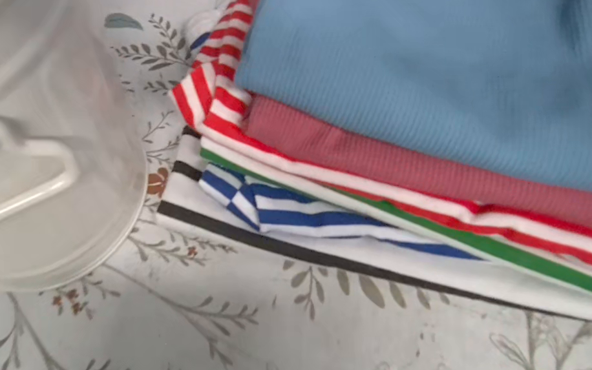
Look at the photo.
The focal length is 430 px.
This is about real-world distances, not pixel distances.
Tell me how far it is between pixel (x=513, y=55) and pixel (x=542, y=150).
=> About 3.9 centimetres, straight-line.
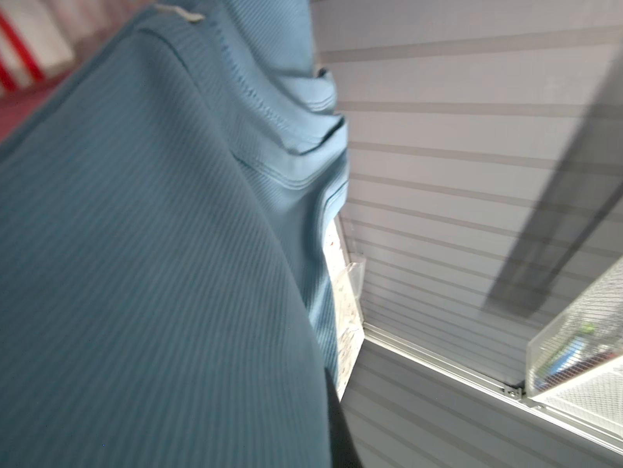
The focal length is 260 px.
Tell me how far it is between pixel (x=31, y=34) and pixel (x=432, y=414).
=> About 98.0 centimetres, straight-line.
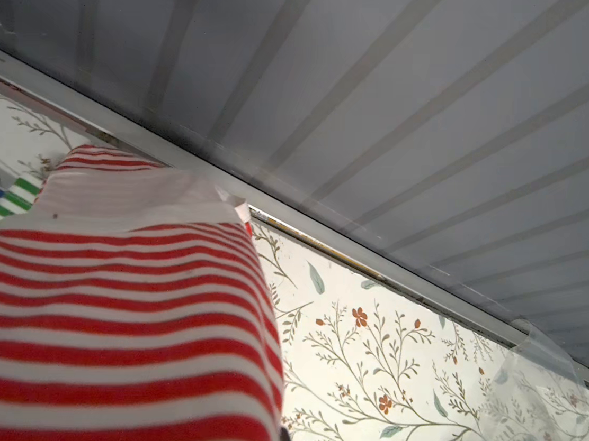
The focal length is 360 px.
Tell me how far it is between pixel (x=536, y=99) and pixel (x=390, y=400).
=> About 25.2 centimetres, straight-line.
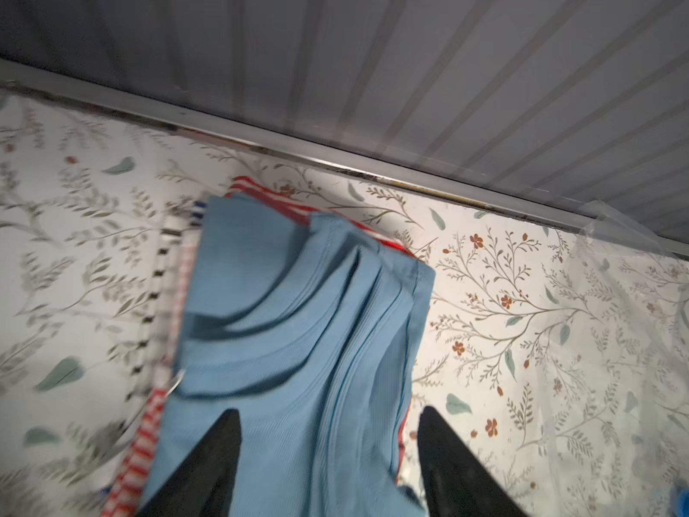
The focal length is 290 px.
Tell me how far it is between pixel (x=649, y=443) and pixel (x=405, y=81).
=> About 49.5 centimetres, straight-line.
